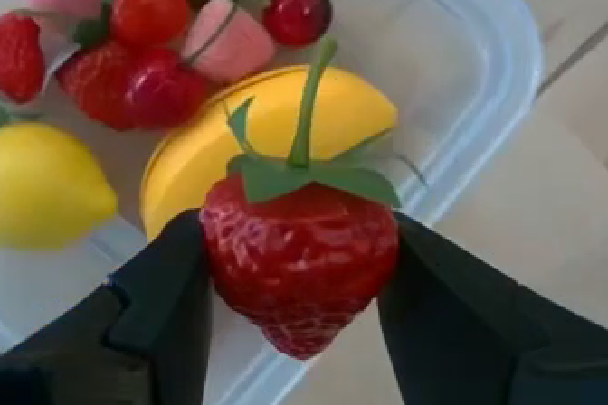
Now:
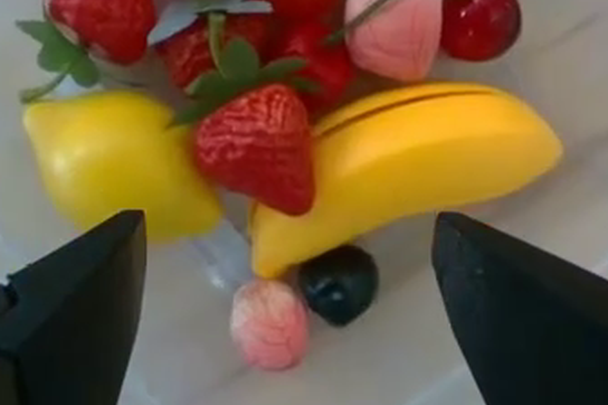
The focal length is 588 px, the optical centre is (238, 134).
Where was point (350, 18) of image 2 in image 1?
[195, 34]
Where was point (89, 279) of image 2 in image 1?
on the gripper
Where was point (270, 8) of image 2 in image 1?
[125, 33]
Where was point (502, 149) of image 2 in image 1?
[329, 113]
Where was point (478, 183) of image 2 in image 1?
[319, 147]
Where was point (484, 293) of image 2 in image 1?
on the gripper
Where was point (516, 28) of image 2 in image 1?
[331, 15]
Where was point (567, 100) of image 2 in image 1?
[403, 71]
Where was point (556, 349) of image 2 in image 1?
on the gripper
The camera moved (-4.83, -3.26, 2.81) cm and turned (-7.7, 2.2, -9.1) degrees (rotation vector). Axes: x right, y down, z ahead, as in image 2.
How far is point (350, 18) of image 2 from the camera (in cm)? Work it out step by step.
Match in image 1: (195, 34)
Lens distortion: small
With the camera's turn undone = (195, 34) rotated by (7.7, -2.2, 9.1) degrees = (194, -58)
Shift in x = 194 − 350 = -156 px
Pixels from centre = 194 − 238 = -44 px
Depth = (focal length × move right − pixels from centre × move ahead) ÷ shift = (588 × (-4.83) − (-44) × 2.81) ÷ (-156) = (-2840.04 − (-123.64)) ÷ (-156) = -2716.4 ÷ (-156) = 17.4 cm
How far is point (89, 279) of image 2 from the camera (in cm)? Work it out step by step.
Match in image 1: it moves with the camera, so can't triangulate
Estimated depth ≈ 7.7 cm
